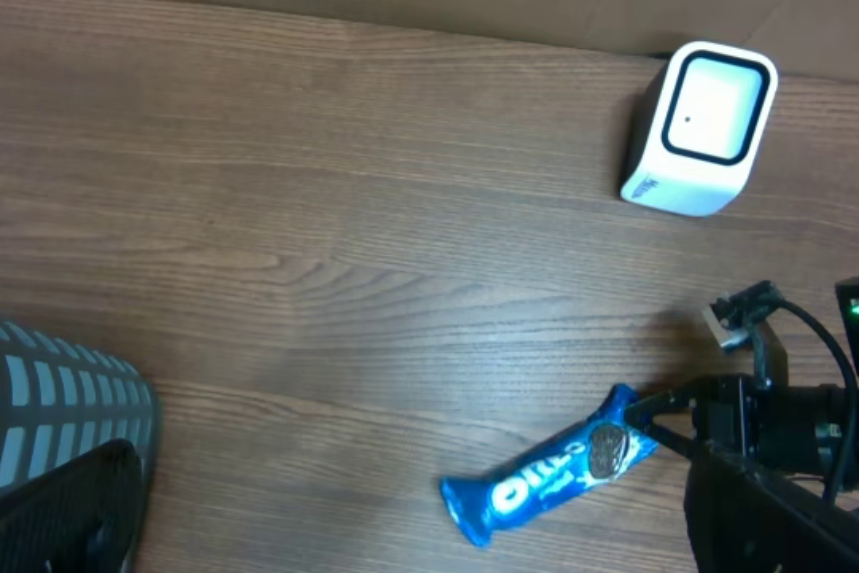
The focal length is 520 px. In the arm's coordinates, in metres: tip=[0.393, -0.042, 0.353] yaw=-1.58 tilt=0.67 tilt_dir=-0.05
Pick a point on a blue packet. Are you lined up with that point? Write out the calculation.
Blue packet: at (586, 456)
Where the gripper would land, going straight down: (391, 416)
Error right in the image ~ 0.157 m
Error up in the image ~ -0.030 m
Image right, in the arm's axes = (cos(yaw), sin(yaw)) = (cos(-1.58), sin(-1.58)) = (-0.009, -1.000)
Image up, in the arm's axes = (-sin(yaw), cos(yaw)) = (1.000, -0.009)
Move = error right * image right + error up * image up = 0.157 * (-0.009, -1.000) + (-0.030) * (1.000, -0.009) = (-0.031, -0.157) m
Target = tip + move = (0.393, -0.042) + (-0.031, -0.157) = (0.362, -0.199) m
Length of the move = sqrt((-0.031)**2 + (-0.157)**2) = 0.160 m
Lined up (within 0.02 m)? 0.160 >= 0.02, so no
